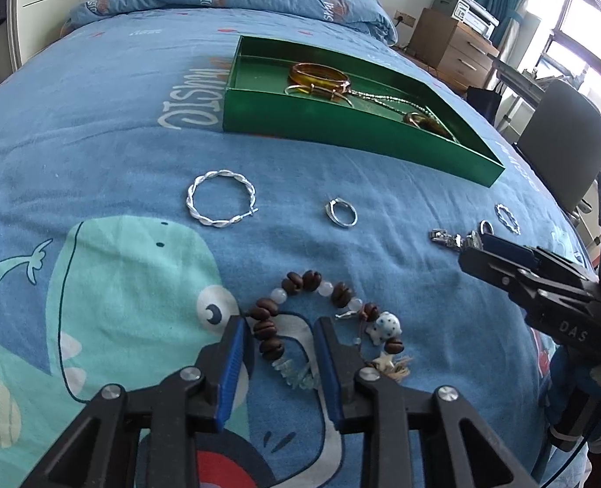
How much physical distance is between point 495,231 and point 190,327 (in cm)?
26.0

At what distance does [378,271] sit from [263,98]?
0.134 m

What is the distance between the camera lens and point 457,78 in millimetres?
1359

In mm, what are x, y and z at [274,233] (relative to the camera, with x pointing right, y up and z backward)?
(-14, 6, -144)

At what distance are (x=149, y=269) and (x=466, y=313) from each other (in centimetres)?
18.7

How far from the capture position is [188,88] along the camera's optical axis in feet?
0.692

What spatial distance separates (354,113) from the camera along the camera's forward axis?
180 millimetres

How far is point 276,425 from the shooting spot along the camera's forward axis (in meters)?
0.096

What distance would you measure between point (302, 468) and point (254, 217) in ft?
0.425

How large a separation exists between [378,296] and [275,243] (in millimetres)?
62

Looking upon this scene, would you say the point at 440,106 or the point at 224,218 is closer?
the point at 224,218

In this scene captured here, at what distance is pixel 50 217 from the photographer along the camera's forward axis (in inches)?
4.26

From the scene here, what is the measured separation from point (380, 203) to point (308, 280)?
84mm

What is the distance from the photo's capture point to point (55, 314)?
0.086 meters

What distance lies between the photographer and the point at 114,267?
0.108m

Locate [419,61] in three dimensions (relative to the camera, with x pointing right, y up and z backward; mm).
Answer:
(781, 1161, -1298)

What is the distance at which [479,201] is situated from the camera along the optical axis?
0.227m

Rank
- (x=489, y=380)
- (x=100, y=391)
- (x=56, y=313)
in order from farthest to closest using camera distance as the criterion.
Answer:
(x=489, y=380) → (x=56, y=313) → (x=100, y=391)

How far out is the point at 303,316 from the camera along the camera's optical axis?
0.124m

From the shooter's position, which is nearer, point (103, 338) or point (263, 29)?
point (103, 338)

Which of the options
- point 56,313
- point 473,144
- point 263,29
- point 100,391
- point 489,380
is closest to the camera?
point 100,391

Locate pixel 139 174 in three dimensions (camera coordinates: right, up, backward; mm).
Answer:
(-99, 44, -141)

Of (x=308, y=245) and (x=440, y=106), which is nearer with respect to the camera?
(x=308, y=245)
